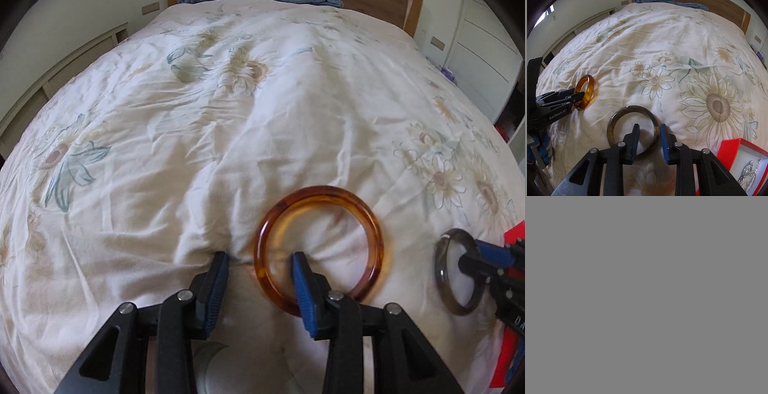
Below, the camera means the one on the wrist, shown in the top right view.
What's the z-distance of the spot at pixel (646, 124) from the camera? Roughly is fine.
12 cm
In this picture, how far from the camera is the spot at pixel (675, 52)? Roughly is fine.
18 cm
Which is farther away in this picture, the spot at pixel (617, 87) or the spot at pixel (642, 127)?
the spot at pixel (617, 87)
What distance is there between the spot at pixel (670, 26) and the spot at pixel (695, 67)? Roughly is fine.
25 cm
